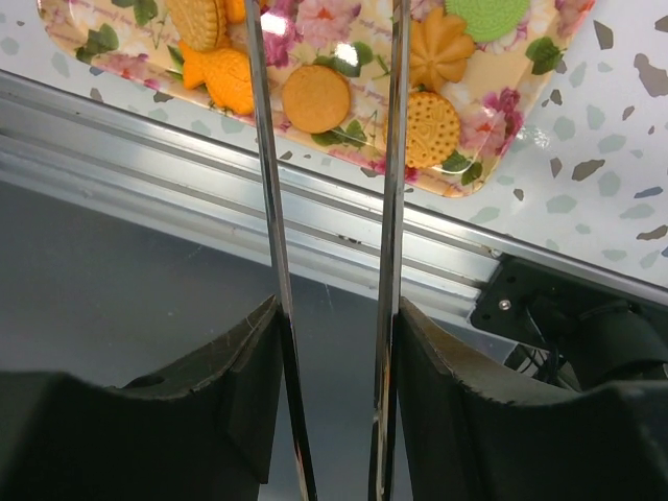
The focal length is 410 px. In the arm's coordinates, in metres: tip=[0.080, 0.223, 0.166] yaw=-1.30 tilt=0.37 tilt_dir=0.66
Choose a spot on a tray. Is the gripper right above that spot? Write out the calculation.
Tray: pixel (126, 39)
Spot straight below the gripper: (372, 173)
Offset right in the picture ≈ -0.160 m
Offset up in the picture ≈ 0.080 m
Picture right, in the arm's axes = (cos(yaw), sin(yaw)) = (cos(-1.30), sin(-1.30)) = (0.267, -0.964)
Picture up, in the arm's axes = (-sin(yaw), cos(yaw)) = (0.964, 0.267)
Move = offset right * picture right + offset up * picture up = -0.160 * (0.267, -0.964) + 0.080 * (0.964, 0.267) = (0.034, 0.176) m
Goal = tip + move = (0.080, 0.223) + (0.034, 0.176) = (0.114, 0.399) m
Distance to move = sqrt(0.034^2 + 0.176^2) = 0.179 m
Lined up (within 0.02 m)? 0.179 >= 0.02, so no
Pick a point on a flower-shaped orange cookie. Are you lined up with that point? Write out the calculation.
Flower-shaped orange cookie: pixel (442, 49)
Spot straight below the gripper: (372, 173)
Offset right in the picture ≈ 0.036 m
Offset up in the picture ≈ 0.075 m
Picture right, in the arm's axes = (cos(yaw), sin(yaw)) = (cos(-1.30), sin(-1.30)) = (0.267, -0.964)
Picture up, in the arm's axes = (-sin(yaw), cos(yaw)) = (0.964, 0.267)
Move = offset right * picture right + offset up * picture up = 0.036 * (0.267, -0.964) + 0.075 * (0.964, 0.267) = (0.082, -0.015) m
Goal = tip + move = (0.080, 0.223) + (0.082, -0.015) = (0.162, 0.208) m
Distance to move = sqrt(0.082^2 + (-0.015)^2) = 0.083 m
Lined up (within 0.02 m)? 0.083 >= 0.02, so no
